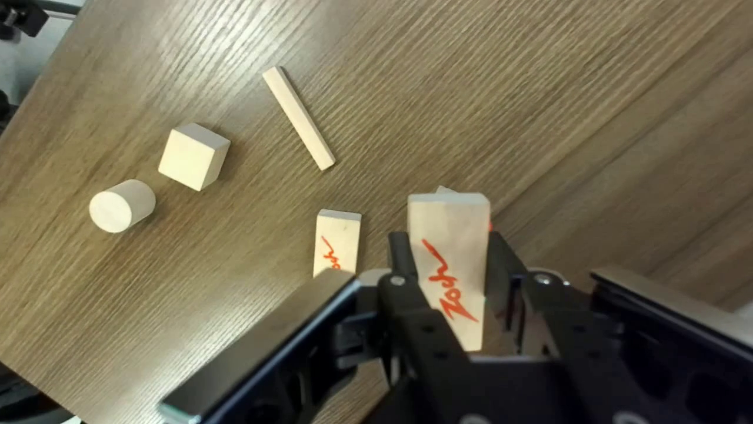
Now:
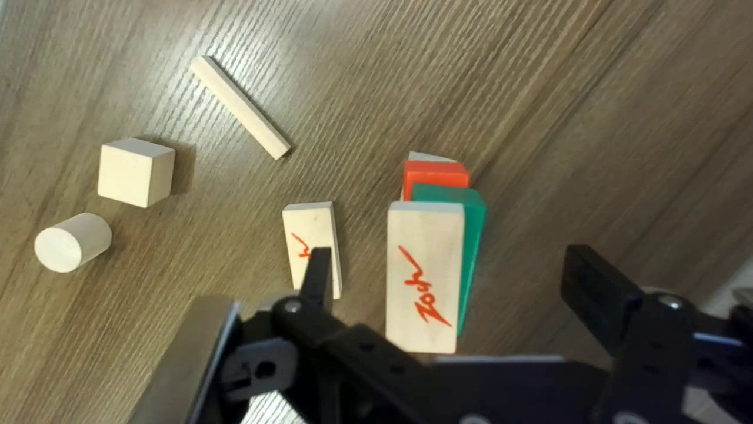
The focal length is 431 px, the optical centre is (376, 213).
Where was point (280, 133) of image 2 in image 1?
[328, 146]
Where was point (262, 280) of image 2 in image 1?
[283, 269]
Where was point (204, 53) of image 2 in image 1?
[276, 63]
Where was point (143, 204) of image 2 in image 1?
[198, 187]
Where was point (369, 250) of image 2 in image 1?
[384, 262]
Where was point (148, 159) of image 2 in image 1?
[211, 150]
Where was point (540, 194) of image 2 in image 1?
[543, 243]
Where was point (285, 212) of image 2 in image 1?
[319, 215]
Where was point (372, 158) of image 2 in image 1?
[405, 184]
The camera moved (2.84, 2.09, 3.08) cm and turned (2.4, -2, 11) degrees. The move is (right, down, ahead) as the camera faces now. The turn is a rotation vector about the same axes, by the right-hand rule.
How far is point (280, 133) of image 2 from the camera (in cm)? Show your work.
Match in image 1: (328, 146)
Lens distortion: small
Without the rotation = (328, 146) rotated by (-2.4, 2, -11) degrees = (333, 173)
Shift in x = 333 - 280 = 53 px
Pixels from centre = 333 - 376 = -43 px
Depth = (focal length · move right - pixels from centre · move ahead) / shift = (431 · 2.84 - (-43) · 3.08) / 53 = (1224.04 - (-132.44)) / 53 = 1356.48 / 53 = 25.6 cm
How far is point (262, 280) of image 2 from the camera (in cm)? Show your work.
Match in image 1: (283, 269)
Lens distortion: small
Without the rotation = (283, 269) rotated by (-2.4, 2, -11) degrees = (312, 302)
Shift in x = 312 - 262 = 50 px
Pixels from centre = 312 - 376 = -64 px
Depth = (focal length · move right - pixels from centre · move ahead) / shift = (431 · 2.84 - (-64) · 3.08) / 50 = (1224.04 - (-197.12)) / 50 = 1421.16 / 50 = 28.4 cm
